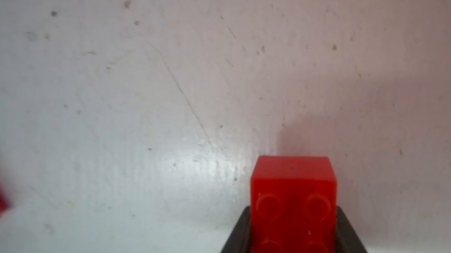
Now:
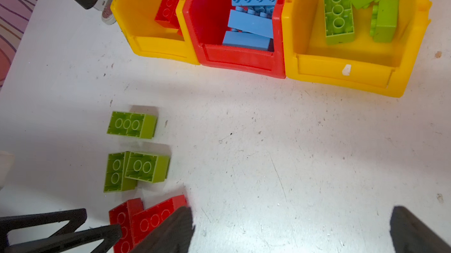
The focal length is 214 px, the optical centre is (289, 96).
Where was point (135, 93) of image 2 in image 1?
out of view
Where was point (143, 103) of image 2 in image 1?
out of view
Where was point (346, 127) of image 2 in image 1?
out of view
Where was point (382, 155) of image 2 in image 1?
[419, 34]
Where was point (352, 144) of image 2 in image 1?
[355, 13]
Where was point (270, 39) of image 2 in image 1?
out of view
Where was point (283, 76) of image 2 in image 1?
out of view
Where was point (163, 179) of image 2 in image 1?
out of view
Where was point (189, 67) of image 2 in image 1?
out of view
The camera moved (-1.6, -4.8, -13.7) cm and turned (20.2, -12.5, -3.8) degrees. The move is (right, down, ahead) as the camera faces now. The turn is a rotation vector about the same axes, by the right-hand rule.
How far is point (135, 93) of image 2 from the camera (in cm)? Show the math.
Match in image 1: out of view, so can't triangulate
Estimated depth ≈ 34.0 cm
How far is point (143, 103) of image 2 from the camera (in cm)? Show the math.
Match in image 1: out of view, so can't triangulate
Estimated depth ≈ 33.1 cm
